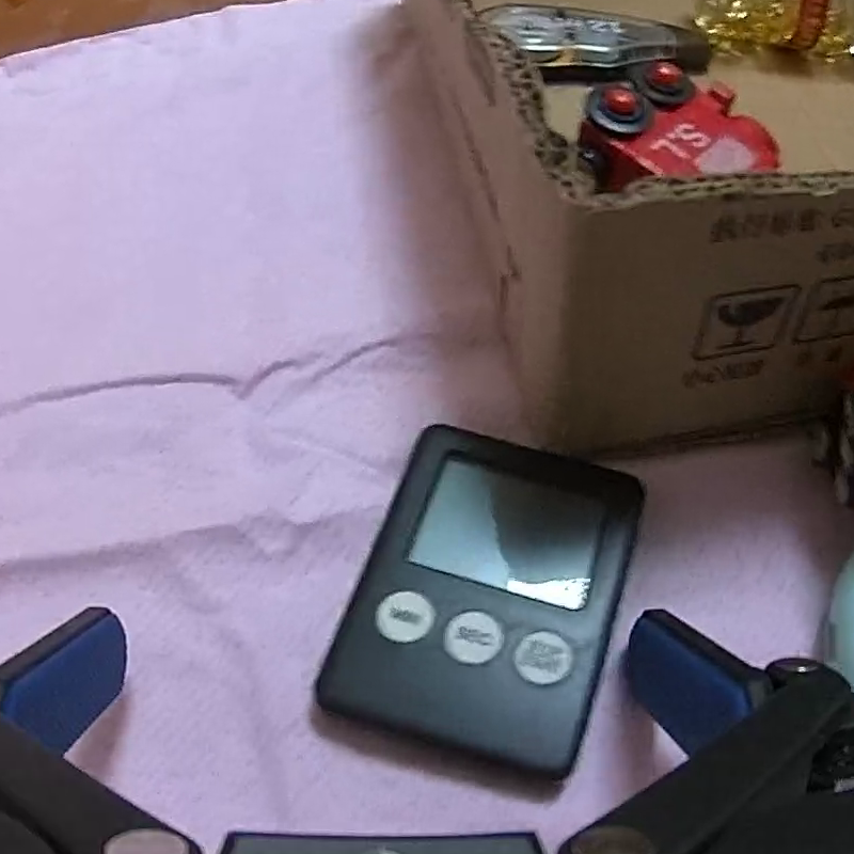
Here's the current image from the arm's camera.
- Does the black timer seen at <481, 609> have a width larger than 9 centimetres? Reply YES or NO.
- NO.
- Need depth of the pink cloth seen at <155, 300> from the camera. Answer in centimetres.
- Around 22 centimetres.
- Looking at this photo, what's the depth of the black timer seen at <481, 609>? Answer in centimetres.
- Around 15 centimetres.
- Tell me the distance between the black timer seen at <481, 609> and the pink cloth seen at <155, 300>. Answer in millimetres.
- Around 129 millimetres.
